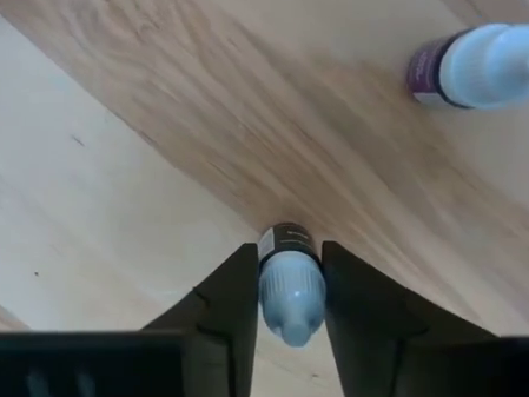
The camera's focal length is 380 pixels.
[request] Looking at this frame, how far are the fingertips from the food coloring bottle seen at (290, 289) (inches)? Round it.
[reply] Approximately 1 inch
